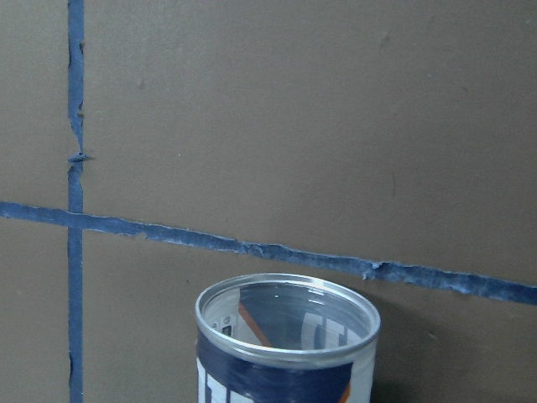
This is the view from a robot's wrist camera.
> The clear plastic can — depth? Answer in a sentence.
The camera is 19.4 centimeters from the clear plastic can.
